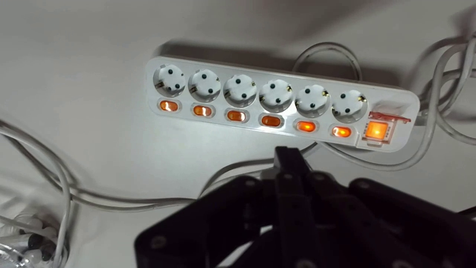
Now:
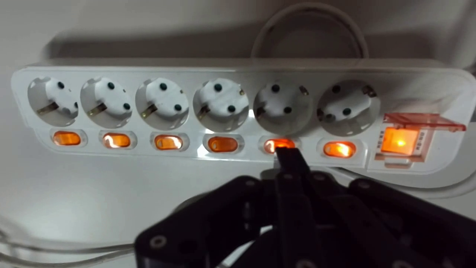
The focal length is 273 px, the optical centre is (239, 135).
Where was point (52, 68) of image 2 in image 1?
[176, 60]
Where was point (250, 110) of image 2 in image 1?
[293, 101]
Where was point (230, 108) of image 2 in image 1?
[277, 100]
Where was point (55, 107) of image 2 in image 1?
[162, 85]
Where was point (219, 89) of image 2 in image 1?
[273, 87]
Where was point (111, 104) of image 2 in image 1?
[201, 88]
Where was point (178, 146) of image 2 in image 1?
[242, 119]
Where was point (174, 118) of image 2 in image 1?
[240, 102]
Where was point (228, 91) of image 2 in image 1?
[278, 89]
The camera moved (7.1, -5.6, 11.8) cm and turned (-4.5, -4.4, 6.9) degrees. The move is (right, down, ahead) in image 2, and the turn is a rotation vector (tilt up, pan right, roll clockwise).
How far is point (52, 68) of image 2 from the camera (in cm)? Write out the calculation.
In image 1: (176, 60)
Lens distortion: small
Without the rotation = (176, 60) rotated by (4.5, 4.4, -6.9) degrees = (187, 45)
Disparity in x = 187 - 52 = 135 px
Pixels from centre = 187 - 239 = -52 px
Depth = (focal length × move right - pixels from centre × move ahead) / disparity = (273 × 7.1 - (-52) × 11.8) / 135 = (1938.3 - (-613.6)) / 135 = 2551.9 / 135 = 18.9 cm
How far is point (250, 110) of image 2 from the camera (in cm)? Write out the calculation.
In image 1: (293, 101)
Lens distortion: small
Without the rotation = (293, 101) rotated by (4.5, 4.4, -6.9) degrees = (310, 70)
Disparity in x = 310 - 250 = 60 px
Pixels from centre = 310 - 239 = 71 px
Depth = (focal length × move right - pixels from centre × move ahead) / disparity = (273 × 7.1 - 71 × 11.8) / 60 = (1938.3 - 837.8) / 60 = 1100.5 / 60 = 18.3 cm
